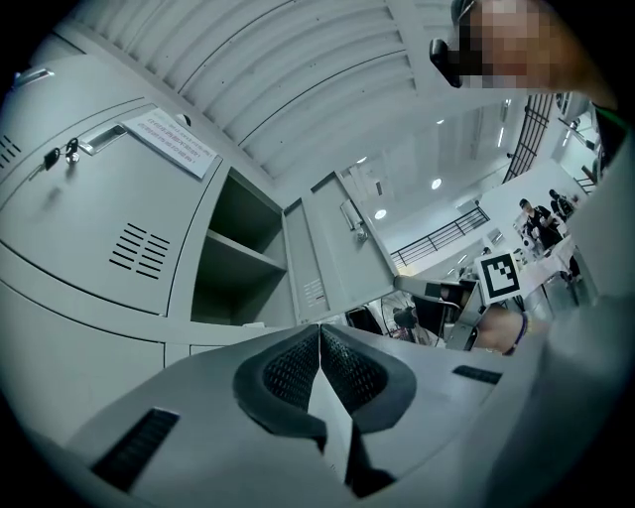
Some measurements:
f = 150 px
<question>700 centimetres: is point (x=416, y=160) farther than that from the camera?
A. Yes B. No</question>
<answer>B. No</answer>
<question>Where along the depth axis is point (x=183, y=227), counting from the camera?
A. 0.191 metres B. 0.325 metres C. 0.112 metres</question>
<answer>A. 0.191 metres</answer>
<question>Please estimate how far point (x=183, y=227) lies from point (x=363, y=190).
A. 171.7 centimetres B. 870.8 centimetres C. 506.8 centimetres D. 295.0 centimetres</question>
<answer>C. 506.8 centimetres</answer>
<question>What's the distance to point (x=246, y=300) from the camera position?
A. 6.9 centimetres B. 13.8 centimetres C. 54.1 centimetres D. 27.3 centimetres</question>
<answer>C. 54.1 centimetres</answer>
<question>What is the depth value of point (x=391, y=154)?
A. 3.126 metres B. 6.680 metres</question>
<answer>A. 3.126 metres</answer>
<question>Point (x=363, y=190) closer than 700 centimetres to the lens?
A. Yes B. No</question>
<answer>A. Yes</answer>
